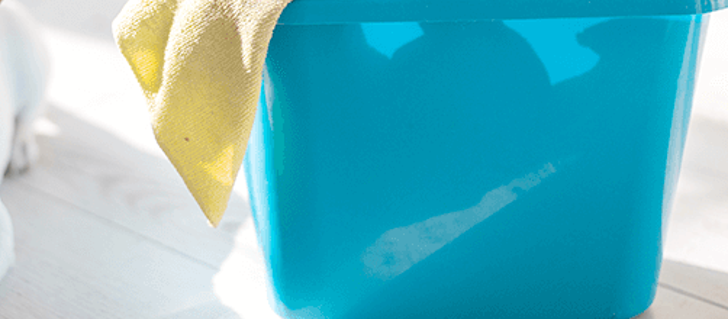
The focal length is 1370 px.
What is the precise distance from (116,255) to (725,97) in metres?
0.75

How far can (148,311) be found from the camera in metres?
1.15

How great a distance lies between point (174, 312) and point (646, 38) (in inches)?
17.5

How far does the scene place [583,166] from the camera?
1.06m

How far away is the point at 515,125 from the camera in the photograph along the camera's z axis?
1.04 meters

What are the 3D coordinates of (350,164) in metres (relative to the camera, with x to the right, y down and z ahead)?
(-0.01, 0.00, 1.04)

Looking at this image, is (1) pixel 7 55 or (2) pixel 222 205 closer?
(2) pixel 222 205

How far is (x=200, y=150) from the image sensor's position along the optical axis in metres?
1.02

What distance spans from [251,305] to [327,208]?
0.51 feet

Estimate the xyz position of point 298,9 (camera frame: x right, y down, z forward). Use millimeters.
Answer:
(-46, -105, 958)

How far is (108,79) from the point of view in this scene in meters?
1.63

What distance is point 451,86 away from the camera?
40.1 inches

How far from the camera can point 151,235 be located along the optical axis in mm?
1282

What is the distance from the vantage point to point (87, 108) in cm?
155

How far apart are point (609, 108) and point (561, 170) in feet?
0.20

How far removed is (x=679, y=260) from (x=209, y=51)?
0.51 meters

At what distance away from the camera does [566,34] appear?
3.28 ft

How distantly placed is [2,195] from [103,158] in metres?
0.13

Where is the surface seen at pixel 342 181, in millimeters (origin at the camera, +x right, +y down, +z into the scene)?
(-16, 17, 1048)

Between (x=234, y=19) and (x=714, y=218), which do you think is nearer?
(x=234, y=19)

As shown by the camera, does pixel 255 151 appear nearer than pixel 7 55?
Yes
